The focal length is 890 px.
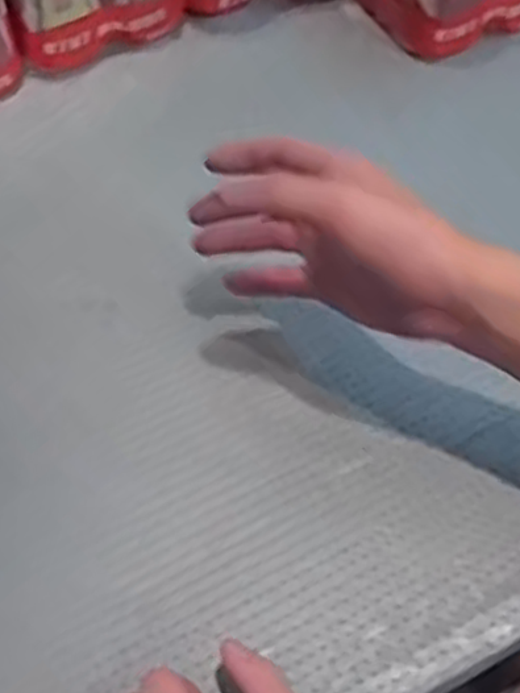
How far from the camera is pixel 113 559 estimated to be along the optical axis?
48.0 cm

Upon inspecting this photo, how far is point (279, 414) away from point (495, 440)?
0.416 ft

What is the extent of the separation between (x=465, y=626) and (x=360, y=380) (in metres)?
0.159

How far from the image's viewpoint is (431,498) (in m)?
0.496

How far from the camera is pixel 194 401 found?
1.746 feet

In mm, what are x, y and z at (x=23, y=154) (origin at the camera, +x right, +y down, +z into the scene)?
(-174, -139, 664)

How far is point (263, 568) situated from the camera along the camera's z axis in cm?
47.2

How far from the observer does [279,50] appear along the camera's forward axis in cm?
71.5

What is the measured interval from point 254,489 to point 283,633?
84 mm

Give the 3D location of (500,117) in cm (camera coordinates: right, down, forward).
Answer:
(19.4, -18.2, 74.1)

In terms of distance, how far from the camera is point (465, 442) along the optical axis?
0.519 meters

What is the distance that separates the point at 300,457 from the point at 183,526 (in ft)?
0.258

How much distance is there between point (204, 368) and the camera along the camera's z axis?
546 mm

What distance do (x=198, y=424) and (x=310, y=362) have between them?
8.0 centimetres

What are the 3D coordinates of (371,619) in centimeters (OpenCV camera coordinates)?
(5.9, 14.4, 45.9)

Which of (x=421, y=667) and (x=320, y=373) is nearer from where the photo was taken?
(x=421, y=667)

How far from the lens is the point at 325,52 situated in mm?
721

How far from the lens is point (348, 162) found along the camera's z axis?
441 mm

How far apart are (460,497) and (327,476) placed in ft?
0.246
